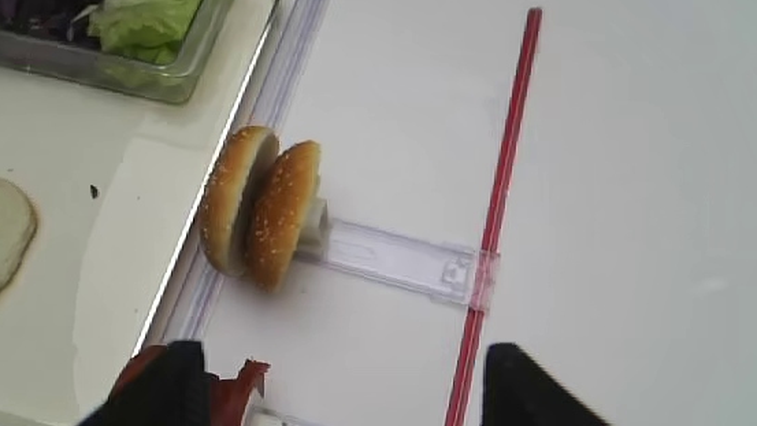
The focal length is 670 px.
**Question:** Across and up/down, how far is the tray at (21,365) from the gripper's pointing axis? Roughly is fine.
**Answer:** You'd move 19 cm left and 16 cm down.

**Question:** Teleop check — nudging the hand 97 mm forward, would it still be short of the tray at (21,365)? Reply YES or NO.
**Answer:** YES

